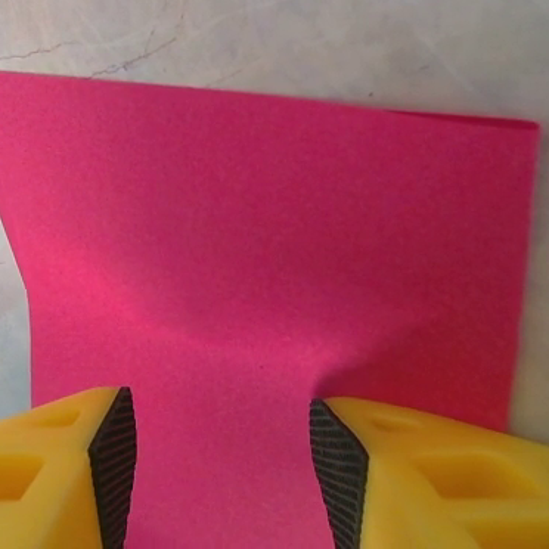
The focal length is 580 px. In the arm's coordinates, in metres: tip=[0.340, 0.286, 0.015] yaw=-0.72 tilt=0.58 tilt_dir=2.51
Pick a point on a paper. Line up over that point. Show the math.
Paper: at (238, 257)
Where the gripper would land: (251, 387)
Error right in the image ≈ -0.002 m
Error up in the image ≈ 0.026 m
Image right, in the arm's axes = (cos(yaw), sin(yaw)) = (cos(-0.72), sin(-0.72)) = (0.752, -0.659)
Image up, in the arm's axes = (-sin(yaw), cos(yaw)) = (0.659, 0.752)
Move = error right × image right + error up × image up = -0.002 × (0.752, -0.659) + 0.026 × (0.659, 0.752) = (0.016, 0.021) m
Goal = tip + move = (0.340, 0.286) + (0.016, 0.021) = (0.356, 0.307) m
Distance to move = √(0.016² + 0.021²) = 0.026 m
Lined up before the move (within 0.02 m)? 0.026 ≥ 0.02, so no
